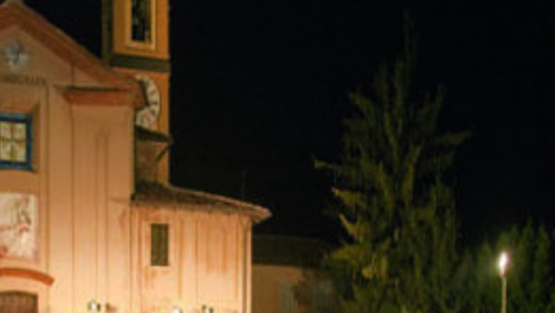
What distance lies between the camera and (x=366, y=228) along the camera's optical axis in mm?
33546

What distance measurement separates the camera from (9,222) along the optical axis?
25.9 metres

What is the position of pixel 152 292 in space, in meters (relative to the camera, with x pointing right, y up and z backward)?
(-3.85, -4.19, -27.54)

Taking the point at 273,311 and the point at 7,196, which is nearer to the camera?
the point at 7,196

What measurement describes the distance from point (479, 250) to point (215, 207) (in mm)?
8568

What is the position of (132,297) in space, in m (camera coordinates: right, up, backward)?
(-4.39, -4.27, -27.17)

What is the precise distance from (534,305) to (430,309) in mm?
3708

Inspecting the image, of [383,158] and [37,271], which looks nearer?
[37,271]

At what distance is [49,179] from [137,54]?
7762 mm

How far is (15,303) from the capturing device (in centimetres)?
2568

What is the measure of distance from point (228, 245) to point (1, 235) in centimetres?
751

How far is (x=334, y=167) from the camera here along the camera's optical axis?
34.5 m

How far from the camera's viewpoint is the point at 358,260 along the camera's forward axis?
33563mm

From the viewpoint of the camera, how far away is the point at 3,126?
86.4ft

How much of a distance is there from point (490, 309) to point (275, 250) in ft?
42.4

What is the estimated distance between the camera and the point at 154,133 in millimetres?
30628

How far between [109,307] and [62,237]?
2547 millimetres

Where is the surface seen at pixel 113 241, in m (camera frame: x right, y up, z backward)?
(-4.96, -2.57, -27.14)

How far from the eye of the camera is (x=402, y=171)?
33.6 metres

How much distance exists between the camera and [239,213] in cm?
2973
